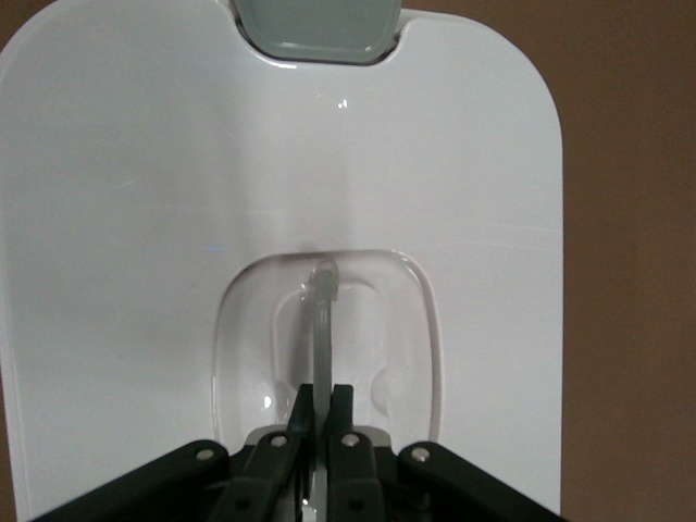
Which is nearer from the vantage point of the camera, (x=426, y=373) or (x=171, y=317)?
(x=171, y=317)

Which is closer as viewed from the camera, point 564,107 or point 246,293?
point 246,293

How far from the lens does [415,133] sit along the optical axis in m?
0.174

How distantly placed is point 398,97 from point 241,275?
3.81 inches

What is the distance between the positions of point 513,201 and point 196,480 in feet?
0.529

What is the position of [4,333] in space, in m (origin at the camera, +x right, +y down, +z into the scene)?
(-0.121, 0.024, 0.146)

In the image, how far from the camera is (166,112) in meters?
0.152

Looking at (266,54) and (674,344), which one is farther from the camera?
(674,344)

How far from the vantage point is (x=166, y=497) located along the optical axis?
0.097 meters

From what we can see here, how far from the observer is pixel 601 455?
1.315 feet

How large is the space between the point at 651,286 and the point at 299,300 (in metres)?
0.384

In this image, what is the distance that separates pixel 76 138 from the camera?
5.74 inches

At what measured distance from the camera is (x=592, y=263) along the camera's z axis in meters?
0.384

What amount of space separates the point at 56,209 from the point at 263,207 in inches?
2.83

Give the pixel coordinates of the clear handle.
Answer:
[324,325]

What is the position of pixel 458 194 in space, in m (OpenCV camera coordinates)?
(0.046, -0.031, 0.181)

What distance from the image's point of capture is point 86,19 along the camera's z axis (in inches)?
5.63

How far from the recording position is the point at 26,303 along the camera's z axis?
14.7cm
